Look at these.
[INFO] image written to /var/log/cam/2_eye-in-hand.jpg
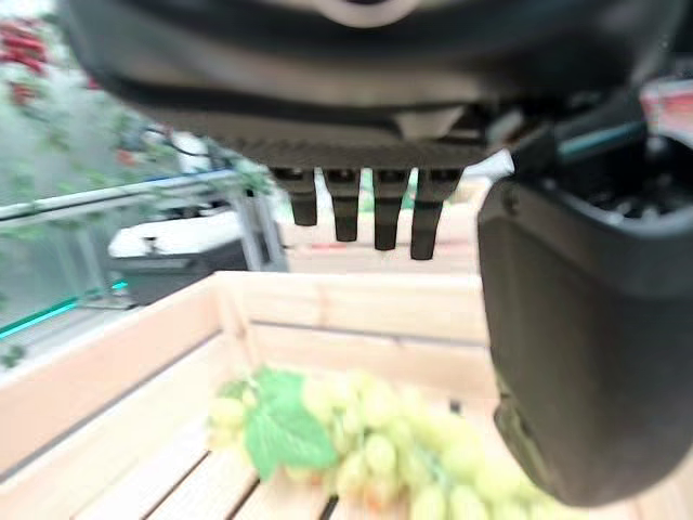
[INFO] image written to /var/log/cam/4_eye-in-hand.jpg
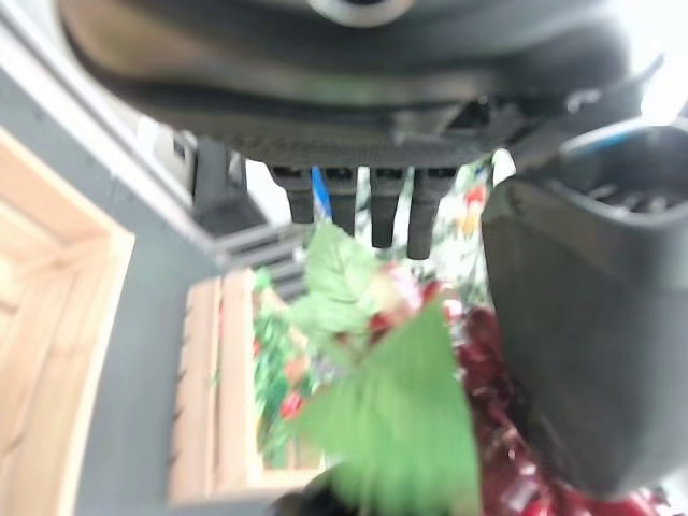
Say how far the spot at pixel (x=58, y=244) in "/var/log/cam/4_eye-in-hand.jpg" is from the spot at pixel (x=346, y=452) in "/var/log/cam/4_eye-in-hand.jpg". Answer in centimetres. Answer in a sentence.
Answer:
A string stretched from the spot at pixel (x=58, y=244) in "/var/log/cam/4_eye-in-hand.jpg" to the spot at pixel (x=346, y=452) in "/var/log/cam/4_eye-in-hand.jpg" would measure 41.6 centimeters.
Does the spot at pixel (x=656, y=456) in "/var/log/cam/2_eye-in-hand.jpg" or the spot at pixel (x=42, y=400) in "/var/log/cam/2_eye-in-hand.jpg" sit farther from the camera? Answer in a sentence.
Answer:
Given the spot at pixel (x=656, y=456) in "/var/log/cam/2_eye-in-hand.jpg" and the spot at pixel (x=42, y=400) in "/var/log/cam/2_eye-in-hand.jpg", the farther one from the lens is the spot at pixel (x=42, y=400) in "/var/log/cam/2_eye-in-hand.jpg".
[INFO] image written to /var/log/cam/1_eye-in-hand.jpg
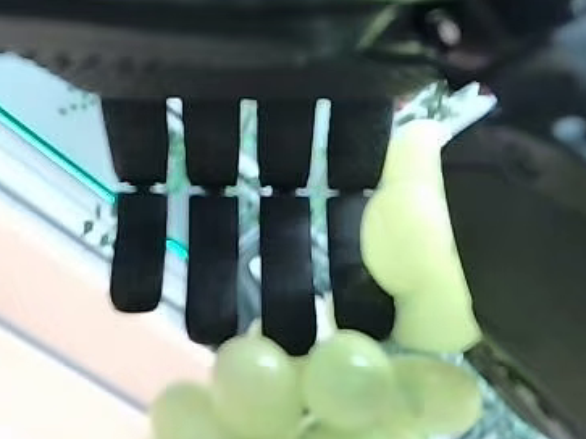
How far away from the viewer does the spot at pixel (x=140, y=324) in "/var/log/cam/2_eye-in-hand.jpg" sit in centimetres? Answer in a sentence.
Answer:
Seen from the camera, the spot at pixel (x=140, y=324) in "/var/log/cam/2_eye-in-hand.jpg" lies at a depth of 30.1 centimeters.
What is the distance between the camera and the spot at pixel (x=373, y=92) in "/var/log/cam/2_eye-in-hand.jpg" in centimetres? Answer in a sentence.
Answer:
The picture puts the spot at pixel (x=373, y=92) in "/var/log/cam/2_eye-in-hand.jpg" at a depth of 4.7 centimeters.
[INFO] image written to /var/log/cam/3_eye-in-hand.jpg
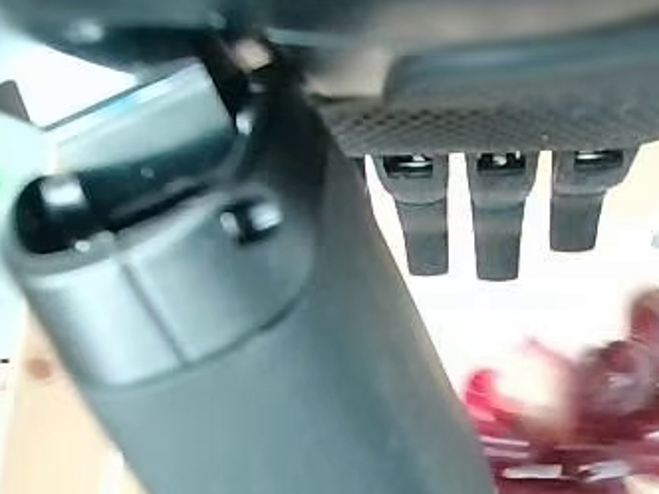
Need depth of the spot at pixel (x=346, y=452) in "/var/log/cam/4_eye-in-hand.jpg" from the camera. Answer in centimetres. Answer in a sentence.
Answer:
The camera is separated from the spot at pixel (x=346, y=452) in "/var/log/cam/4_eye-in-hand.jpg" by 10.3 centimeters.
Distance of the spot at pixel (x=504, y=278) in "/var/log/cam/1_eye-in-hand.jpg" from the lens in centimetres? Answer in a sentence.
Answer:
The spot at pixel (x=504, y=278) in "/var/log/cam/1_eye-in-hand.jpg" is at a depth of 8.1 centimeters.
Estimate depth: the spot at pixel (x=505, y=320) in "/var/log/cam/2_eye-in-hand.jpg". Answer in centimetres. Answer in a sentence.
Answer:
Along the camera's viewing axis, the spot at pixel (x=505, y=320) in "/var/log/cam/2_eye-in-hand.jpg" is 8.1 centimeters out.
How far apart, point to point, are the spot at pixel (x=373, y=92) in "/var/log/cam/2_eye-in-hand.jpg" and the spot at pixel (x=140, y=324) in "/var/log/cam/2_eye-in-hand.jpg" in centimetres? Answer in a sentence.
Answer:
The real-world distance between the spot at pixel (x=373, y=92) in "/var/log/cam/2_eye-in-hand.jpg" and the spot at pixel (x=140, y=324) in "/var/log/cam/2_eye-in-hand.jpg" is approximately 33.5 centimeters.
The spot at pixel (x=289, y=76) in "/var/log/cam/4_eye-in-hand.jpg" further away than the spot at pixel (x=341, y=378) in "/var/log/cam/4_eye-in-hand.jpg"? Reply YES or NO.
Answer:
NO
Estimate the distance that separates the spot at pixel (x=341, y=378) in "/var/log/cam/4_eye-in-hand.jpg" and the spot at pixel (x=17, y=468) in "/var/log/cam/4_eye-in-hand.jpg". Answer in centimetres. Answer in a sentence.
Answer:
The straight-line distance between the spot at pixel (x=341, y=378) in "/var/log/cam/4_eye-in-hand.jpg" and the spot at pixel (x=17, y=468) in "/var/log/cam/4_eye-in-hand.jpg" is 32.1 centimeters.
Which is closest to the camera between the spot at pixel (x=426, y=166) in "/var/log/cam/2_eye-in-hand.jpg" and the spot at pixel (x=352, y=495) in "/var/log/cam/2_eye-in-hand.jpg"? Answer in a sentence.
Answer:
Looking at the spot at pixel (x=426, y=166) in "/var/log/cam/2_eye-in-hand.jpg" and the spot at pixel (x=352, y=495) in "/var/log/cam/2_eye-in-hand.jpg", what sits nearer the lens is the spot at pixel (x=426, y=166) in "/var/log/cam/2_eye-in-hand.jpg".
